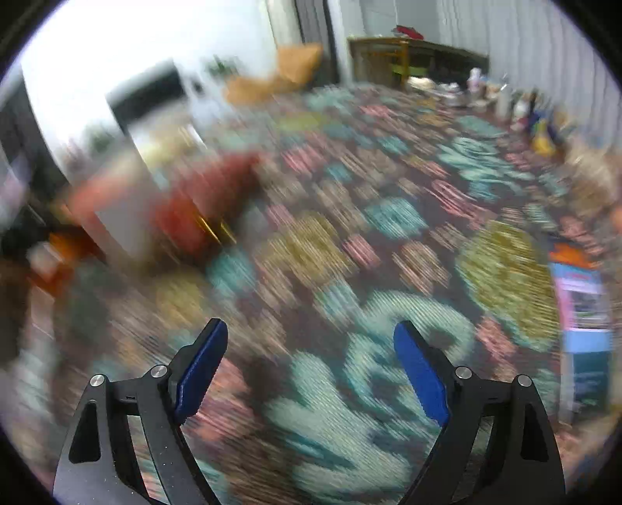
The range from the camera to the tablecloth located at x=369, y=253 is 17.9 cm.
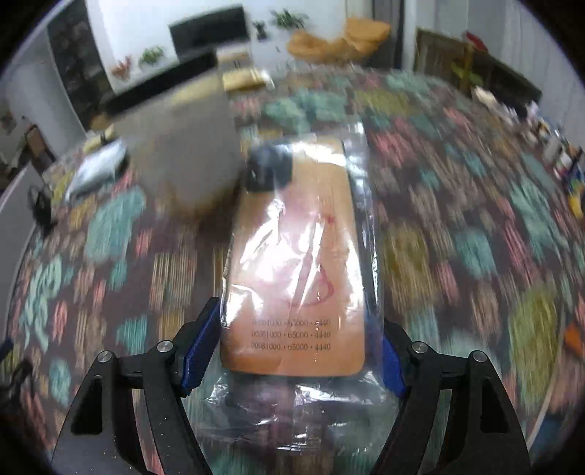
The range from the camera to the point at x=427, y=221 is 16.2 cm.
